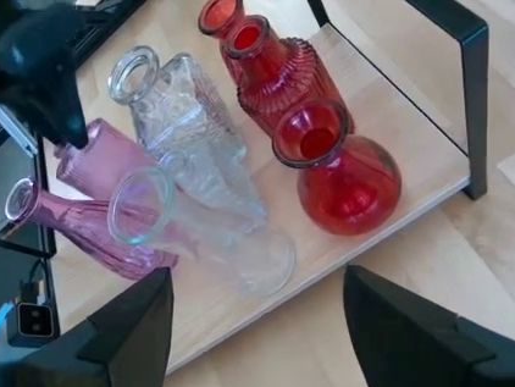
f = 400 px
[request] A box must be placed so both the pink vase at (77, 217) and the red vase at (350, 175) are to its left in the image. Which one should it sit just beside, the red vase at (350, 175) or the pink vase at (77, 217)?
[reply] the red vase
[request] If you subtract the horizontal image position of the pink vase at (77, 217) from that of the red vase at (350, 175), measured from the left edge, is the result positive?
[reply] yes
